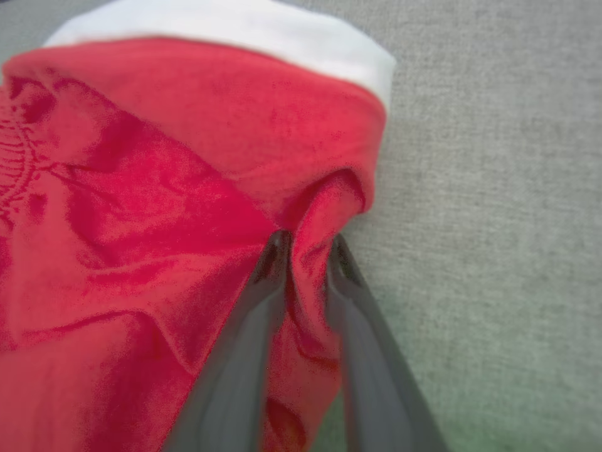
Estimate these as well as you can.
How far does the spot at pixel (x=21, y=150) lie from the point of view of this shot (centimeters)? 11.9 cm
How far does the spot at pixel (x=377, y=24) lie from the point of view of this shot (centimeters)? 12.5 cm
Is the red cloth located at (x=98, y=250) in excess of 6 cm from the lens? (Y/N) Y
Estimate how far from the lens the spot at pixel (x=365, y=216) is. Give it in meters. 0.101 m
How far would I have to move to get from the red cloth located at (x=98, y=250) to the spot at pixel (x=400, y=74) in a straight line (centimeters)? 13.1 cm
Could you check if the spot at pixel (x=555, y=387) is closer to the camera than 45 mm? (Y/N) N
